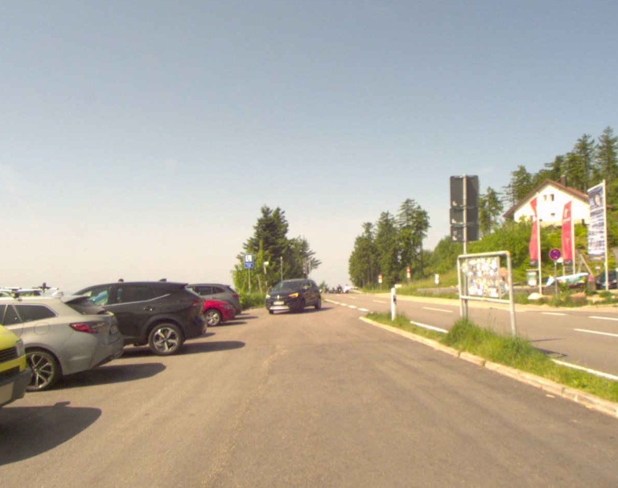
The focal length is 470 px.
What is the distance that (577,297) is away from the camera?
2208cm

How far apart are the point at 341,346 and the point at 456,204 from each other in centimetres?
440

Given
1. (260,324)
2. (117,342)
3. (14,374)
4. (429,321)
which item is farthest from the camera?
(260,324)

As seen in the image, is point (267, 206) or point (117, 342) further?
point (267, 206)

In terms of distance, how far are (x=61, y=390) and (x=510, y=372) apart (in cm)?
704

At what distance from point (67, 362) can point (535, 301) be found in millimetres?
24075

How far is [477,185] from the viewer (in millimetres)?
9093

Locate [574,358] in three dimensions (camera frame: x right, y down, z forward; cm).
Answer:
(493, 211, 848)

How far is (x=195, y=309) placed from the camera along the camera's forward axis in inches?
391

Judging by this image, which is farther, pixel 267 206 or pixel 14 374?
pixel 267 206

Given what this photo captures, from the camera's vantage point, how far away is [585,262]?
46.8 metres

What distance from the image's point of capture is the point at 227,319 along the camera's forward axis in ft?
53.8

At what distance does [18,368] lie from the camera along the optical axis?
522cm

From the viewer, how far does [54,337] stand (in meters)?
6.91

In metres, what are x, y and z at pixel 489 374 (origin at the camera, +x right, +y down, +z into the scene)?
(2.88, 2.07, 7.28)

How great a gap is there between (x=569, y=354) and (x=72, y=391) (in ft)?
29.8

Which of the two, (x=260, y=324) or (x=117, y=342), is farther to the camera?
(x=260, y=324)

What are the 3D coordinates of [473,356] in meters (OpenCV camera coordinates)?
(2.98, 2.04, 8.30)

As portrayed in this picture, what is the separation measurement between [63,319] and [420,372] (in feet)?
19.0

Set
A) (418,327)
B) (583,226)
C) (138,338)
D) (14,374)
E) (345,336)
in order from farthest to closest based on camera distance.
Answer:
(583,226) → (418,327) → (345,336) → (138,338) → (14,374)

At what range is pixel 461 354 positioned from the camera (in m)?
8.66

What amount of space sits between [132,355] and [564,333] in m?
11.2

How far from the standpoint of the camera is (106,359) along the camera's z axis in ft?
23.8
